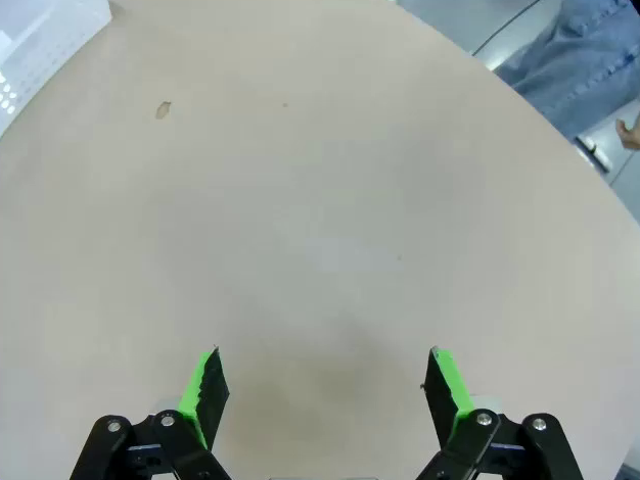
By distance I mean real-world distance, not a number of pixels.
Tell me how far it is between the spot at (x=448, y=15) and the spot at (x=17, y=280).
roughly 179 centimetres

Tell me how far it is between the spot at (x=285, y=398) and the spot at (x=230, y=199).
roughly 14 centimetres

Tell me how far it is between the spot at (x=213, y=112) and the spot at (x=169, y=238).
roughly 10 centimetres

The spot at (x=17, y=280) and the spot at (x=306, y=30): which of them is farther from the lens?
The spot at (x=306, y=30) sits farther back.

